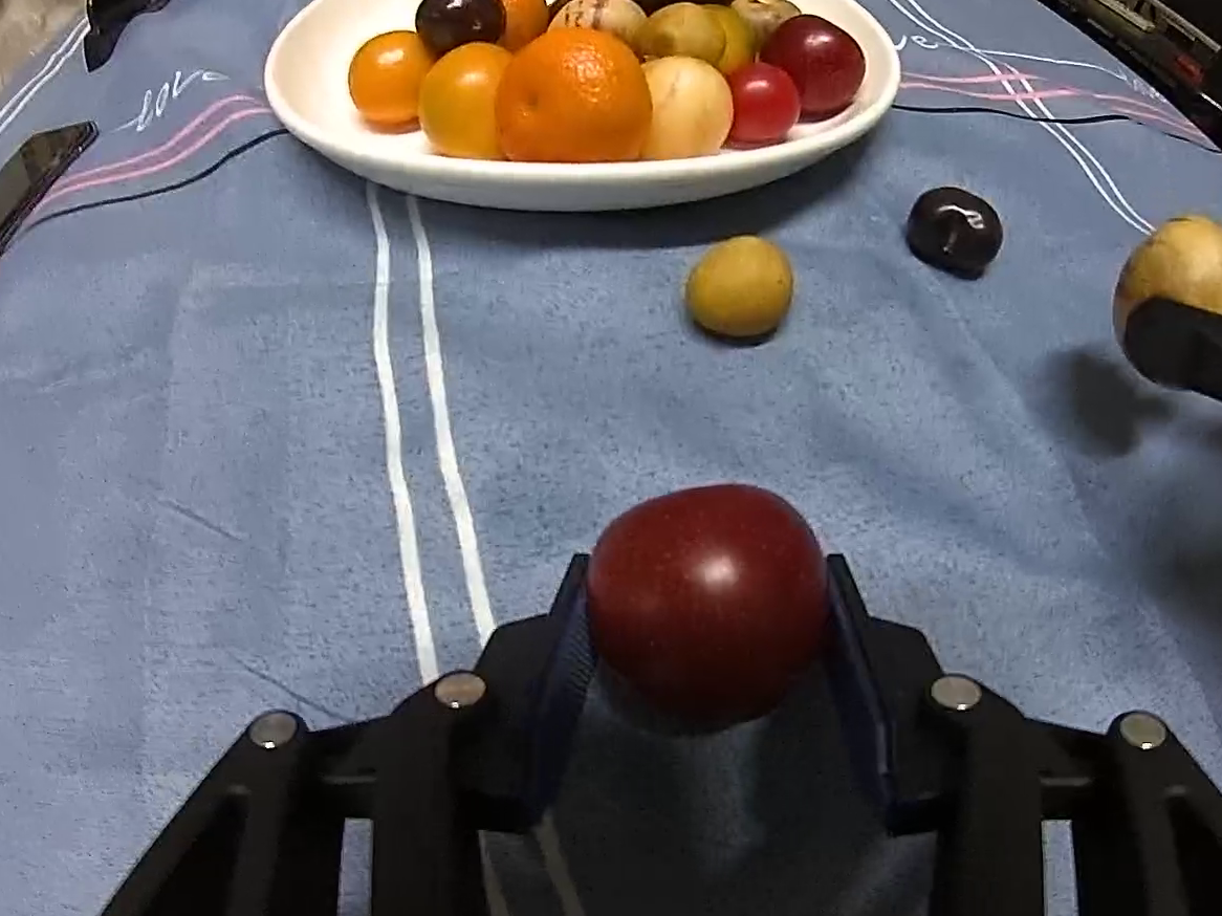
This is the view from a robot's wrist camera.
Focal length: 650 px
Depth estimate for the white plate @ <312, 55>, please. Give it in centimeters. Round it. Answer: Roughly 20 cm
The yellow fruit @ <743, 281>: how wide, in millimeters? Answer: Roughly 26 mm
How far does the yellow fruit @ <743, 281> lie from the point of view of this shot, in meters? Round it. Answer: Roughly 0.16 m
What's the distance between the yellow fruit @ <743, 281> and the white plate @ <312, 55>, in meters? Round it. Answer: Roughly 0.21 m
